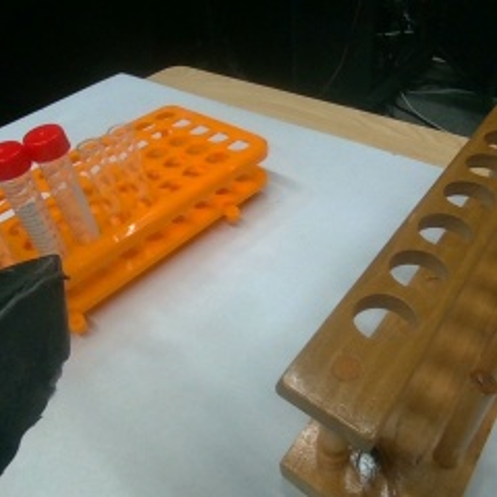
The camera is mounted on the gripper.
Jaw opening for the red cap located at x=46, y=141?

To fit around the red cap located at x=46, y=141, the fingers should spread 0.019 m.

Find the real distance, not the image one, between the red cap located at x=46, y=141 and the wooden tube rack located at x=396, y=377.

Between the red cap located at x=46, y=141 and the wooden tube rack located at x=396, y=377, the distance is 0.189 m.

